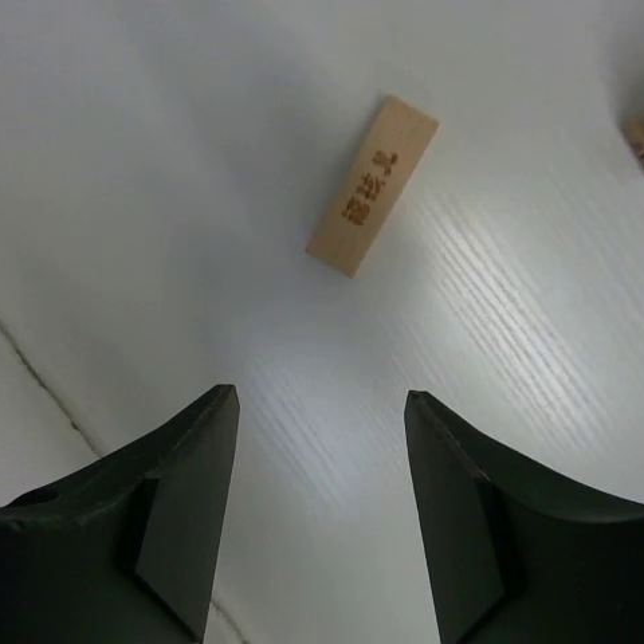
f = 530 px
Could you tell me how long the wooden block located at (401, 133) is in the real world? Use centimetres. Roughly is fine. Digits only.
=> 7
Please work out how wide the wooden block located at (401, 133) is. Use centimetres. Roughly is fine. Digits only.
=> 2
